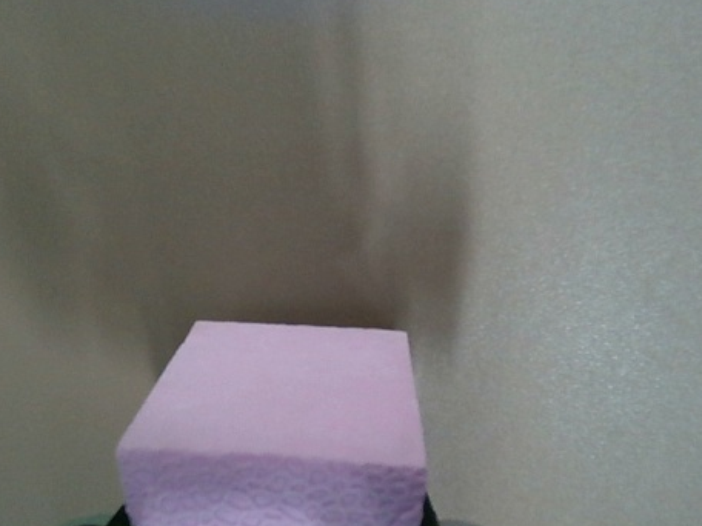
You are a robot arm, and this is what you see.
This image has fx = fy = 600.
Pixel [685, 266] appears at a camera distance of 16.2 centimetres.
Along the camera's viewing axis, the pink matte foam cube at [277, 499] is 11.0 centimetres out.
From pixel [416, 263] to the pink matte foam cube at [277, 499] it is 8.2 centimetres.
